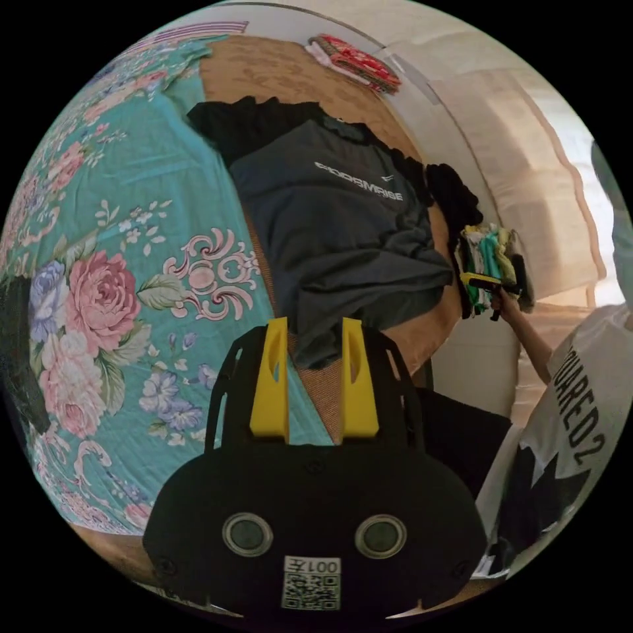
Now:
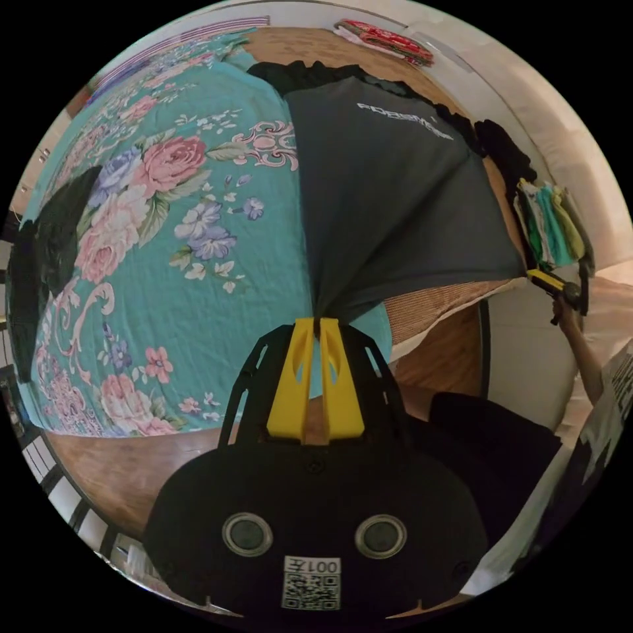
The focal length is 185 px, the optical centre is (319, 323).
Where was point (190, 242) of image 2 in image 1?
[160, 415]
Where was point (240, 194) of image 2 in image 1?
[190, 361]
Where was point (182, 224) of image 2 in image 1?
[144, 397]
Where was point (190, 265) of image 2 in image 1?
[169, 435]
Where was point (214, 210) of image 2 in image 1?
[170, 381]
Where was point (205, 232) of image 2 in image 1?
[170, 405]
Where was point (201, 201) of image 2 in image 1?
[153, 370]
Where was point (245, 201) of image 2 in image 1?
[198, 369]
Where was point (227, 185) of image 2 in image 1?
[173, 348]
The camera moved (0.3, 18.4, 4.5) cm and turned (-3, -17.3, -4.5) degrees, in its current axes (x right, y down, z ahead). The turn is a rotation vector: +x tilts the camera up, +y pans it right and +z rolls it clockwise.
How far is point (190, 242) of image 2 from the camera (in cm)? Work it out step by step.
In image 1: (160, 415)
Lens distortion: too large to triangulate
Depth ≈ 17.3 cm
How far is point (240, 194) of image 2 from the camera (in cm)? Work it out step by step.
In image 1: (190, 361)
Lens distortion: too large to triangulate
Depth ≈ 18.5 cm
